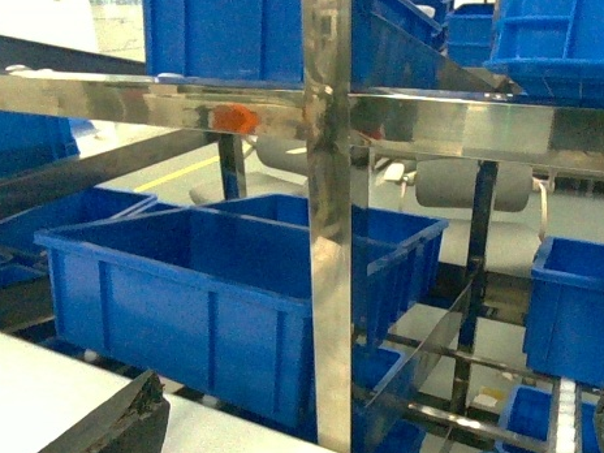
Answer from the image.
Depth comparison of the surface at column 323, row 80 and the surface at column 227, row 173: the farther is the surface at column 227, row 173.
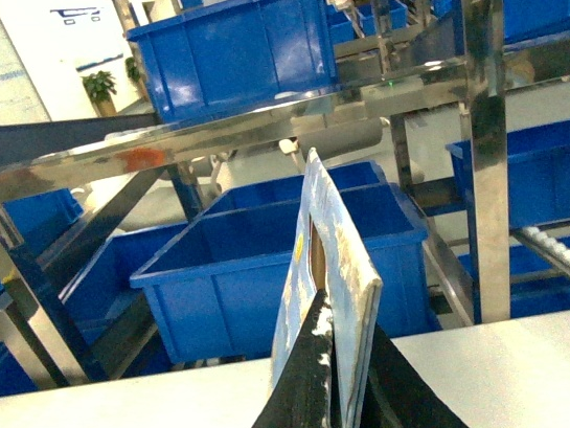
Depth comparison of the surface at column 293, row 417 and the surface at column 518, row 327: the farther is the surface at column 518, row 327.
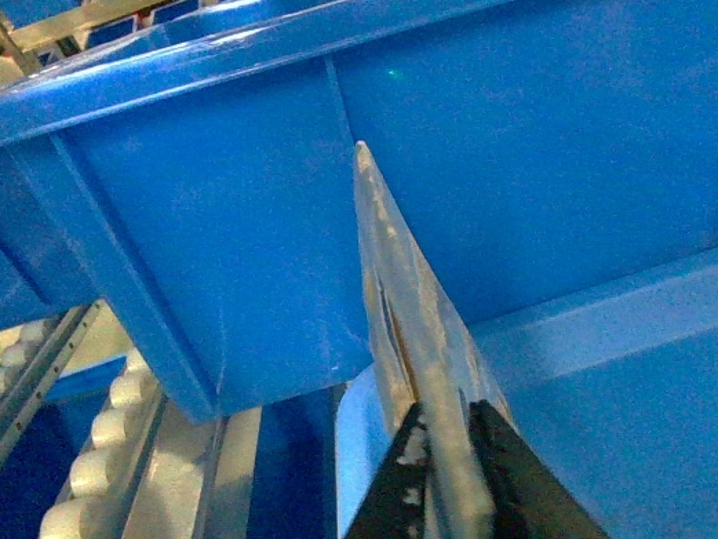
Depth comparison of the surface at column 91, row 495 and the surface at column 288, row 342: the farther is the surface at column 91, row 495.
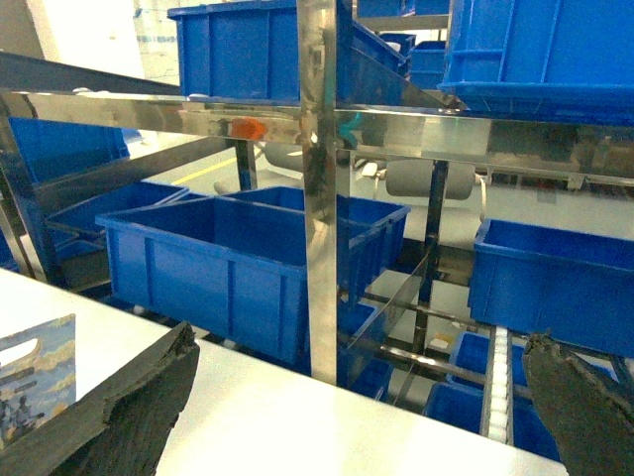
Depth comparison of the surface at column 223, row 75 and the surface at column 489, row 92: the farther is the surface at column 223, row 75.
